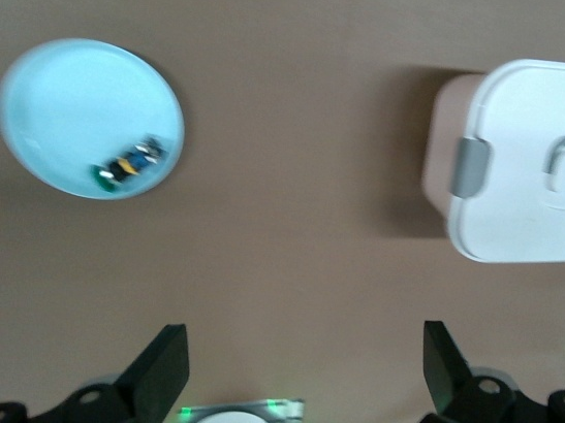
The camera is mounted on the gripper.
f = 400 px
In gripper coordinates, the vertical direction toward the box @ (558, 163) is up.
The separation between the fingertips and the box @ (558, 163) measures 0.40 metres.
